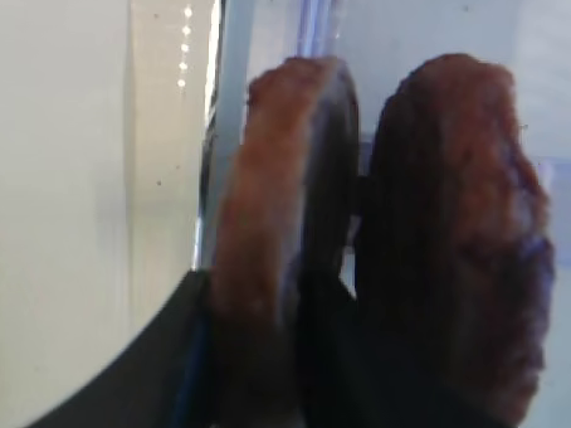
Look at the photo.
| farthest of the spot at <107, 33> and the meat patty seen at <276, 230> | spot at <107, 33> |
| the spot at <439, 190> distance from viewpoint (inches) | 4.3 |
| the spot at <122, 218> range from camera (inches) | 7.4 |
| distance from the spot at <122, 218> to the meat patty seen at <276, 230> (inches) | 4.0 |
| nearest pick (the spot at <49, 384>, the spot at <507, 310>) | spot at <507, 310> |
| the spot at <472, 287> vs the spot at <117, 399> farther | spot at <472, 287> |
